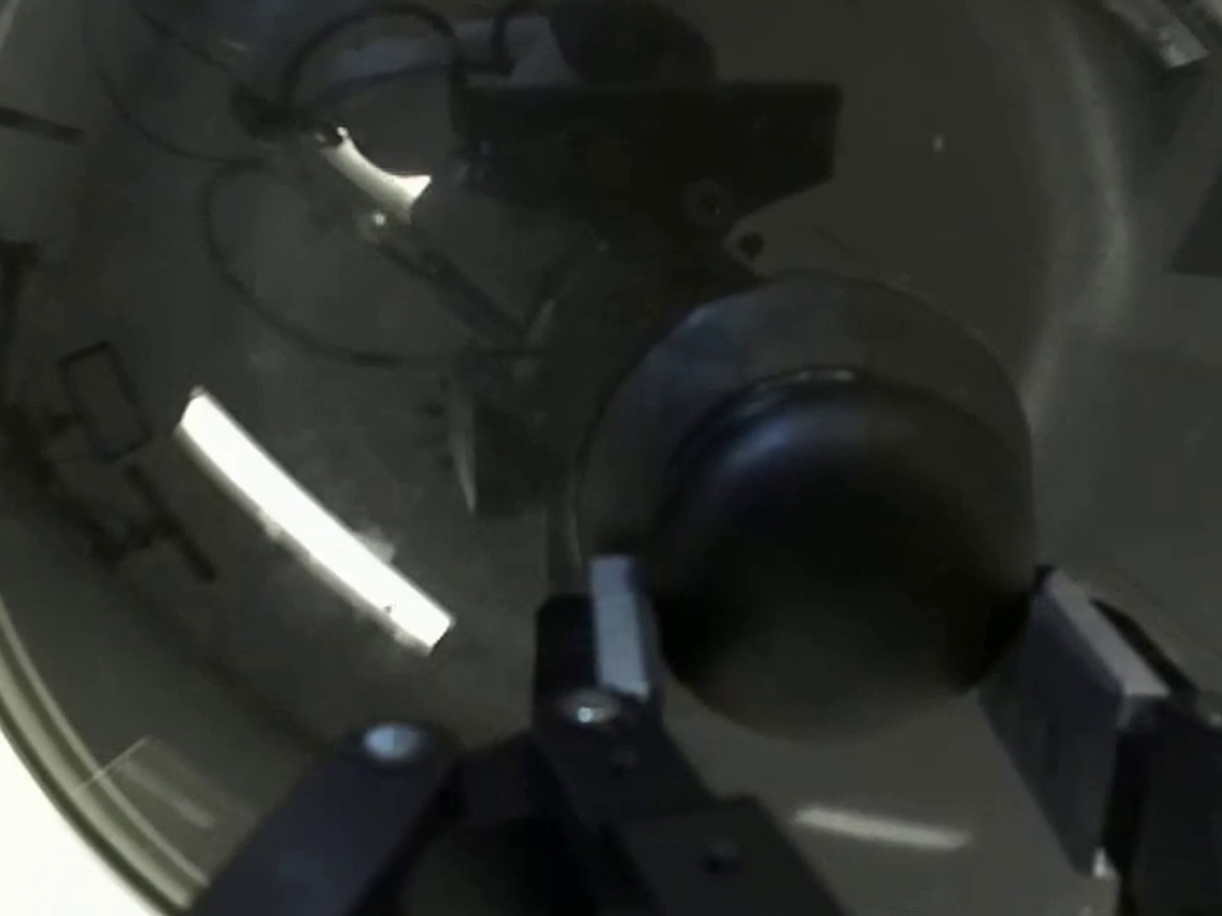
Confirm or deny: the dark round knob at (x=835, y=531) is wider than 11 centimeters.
no
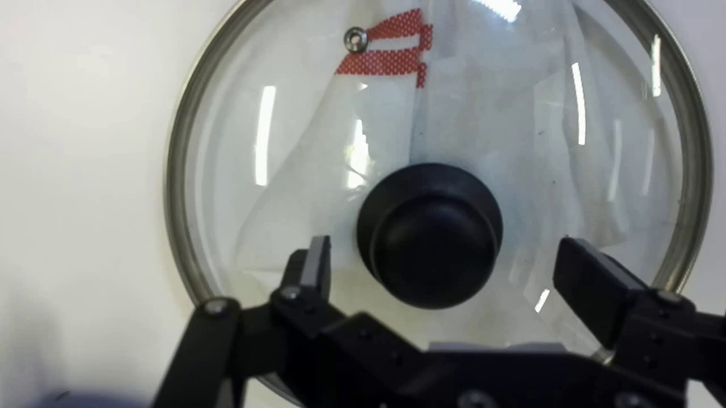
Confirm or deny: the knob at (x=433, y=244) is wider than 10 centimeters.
no
